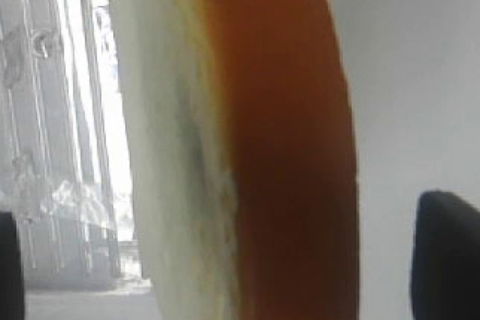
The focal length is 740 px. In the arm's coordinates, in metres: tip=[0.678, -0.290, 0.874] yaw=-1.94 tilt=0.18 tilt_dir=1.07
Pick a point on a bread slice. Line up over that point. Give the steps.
Bread slice: at (233, 177)
Where the gripper would land: (204, 252)
Offset right in the image: about 0.005 m
Offset up in the image: about 0.016 m
Image right, in the arm's axes = (cos(yaw), sin(yaw)) = (cos(-1.94), sin(-1.94)) = (-0.361, -0.933)
Image up, in the arm's axes = (-sin(yaw), cos(yaw)) = (0.933, -0.361)
Move = offset right * image right + offset up * image up = 0.005 * (-0.361, -0.933) + 0.016 * (0.933, -0.361) = (0.013, -0.010) m
Target = tip + move = (0.678, -0.290) + (0.013, -0.010) = (0.691, -0.300) m
Distance to move = sqrt(0.013^2 + (-0.010)^2) = 0.016 m
Lined up already (within 0.02 m)? 0.016 < 0.02, so yes
